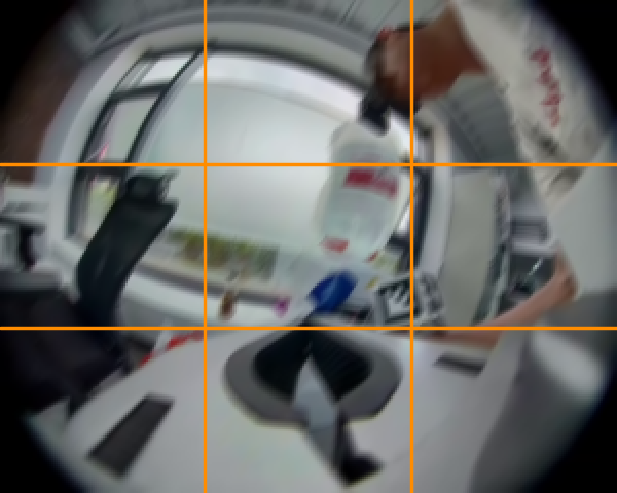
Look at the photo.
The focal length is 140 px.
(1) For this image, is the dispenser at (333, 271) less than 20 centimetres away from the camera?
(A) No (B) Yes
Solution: (A)
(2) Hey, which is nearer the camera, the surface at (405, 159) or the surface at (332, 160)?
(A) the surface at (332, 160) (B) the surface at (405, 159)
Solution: (A)
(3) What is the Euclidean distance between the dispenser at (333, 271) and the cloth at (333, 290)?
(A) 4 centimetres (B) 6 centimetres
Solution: (B)
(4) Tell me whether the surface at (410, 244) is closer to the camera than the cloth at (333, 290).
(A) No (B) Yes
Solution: (A)
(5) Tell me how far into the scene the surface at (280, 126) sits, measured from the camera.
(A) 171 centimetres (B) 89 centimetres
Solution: (B)
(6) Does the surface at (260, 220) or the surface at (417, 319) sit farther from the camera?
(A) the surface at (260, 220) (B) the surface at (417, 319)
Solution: (A)
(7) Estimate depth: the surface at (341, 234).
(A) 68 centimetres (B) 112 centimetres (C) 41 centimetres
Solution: (C)
